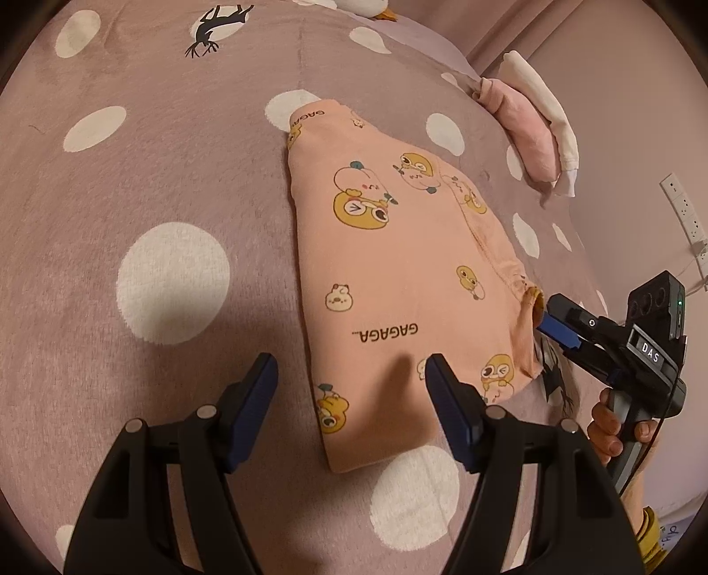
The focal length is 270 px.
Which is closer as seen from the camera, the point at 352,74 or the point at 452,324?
the point at 452,324

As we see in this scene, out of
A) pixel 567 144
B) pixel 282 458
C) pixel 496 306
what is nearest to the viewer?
pixel 282 458

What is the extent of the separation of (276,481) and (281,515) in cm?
1.8

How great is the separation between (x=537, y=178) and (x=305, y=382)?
537mm

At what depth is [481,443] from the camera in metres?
0.066

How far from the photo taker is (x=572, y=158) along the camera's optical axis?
1.087ft

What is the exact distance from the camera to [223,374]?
0.111 m

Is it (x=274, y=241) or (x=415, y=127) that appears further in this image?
(x=415, y=127)

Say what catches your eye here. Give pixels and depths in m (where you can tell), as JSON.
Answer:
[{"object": "mauve bedspread", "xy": [155, 176], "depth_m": 0.135}, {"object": "wall socket", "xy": [683, 212]}, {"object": "folded peach garment", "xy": [398, 274], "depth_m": 0.147}]

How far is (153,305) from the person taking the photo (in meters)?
0.106

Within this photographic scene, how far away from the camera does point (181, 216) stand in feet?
0.433

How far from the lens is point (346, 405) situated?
0.392 ft

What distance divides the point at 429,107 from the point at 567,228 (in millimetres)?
441

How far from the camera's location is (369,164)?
17.3 centimetres

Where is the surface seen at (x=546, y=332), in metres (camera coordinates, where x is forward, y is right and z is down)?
(0.211, 0.181, 0.040)

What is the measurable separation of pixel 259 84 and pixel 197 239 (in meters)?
0.186

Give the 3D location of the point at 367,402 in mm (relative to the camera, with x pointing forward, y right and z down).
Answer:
(122, 6, 54)

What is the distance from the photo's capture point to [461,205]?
0.666ft
